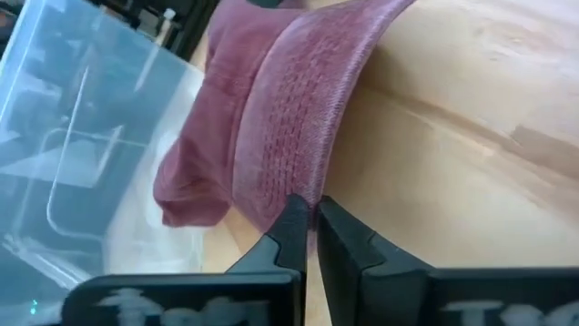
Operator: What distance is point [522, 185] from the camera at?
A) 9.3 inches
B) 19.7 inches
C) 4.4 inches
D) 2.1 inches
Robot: C
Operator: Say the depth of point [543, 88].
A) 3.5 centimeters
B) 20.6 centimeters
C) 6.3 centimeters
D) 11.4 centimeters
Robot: D
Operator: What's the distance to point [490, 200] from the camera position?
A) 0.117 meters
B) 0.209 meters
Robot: A
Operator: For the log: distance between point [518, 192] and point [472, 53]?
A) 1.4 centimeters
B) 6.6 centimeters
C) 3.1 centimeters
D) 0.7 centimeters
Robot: B
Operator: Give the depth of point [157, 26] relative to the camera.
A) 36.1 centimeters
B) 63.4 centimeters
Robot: A
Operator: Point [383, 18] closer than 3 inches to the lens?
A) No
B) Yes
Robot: A
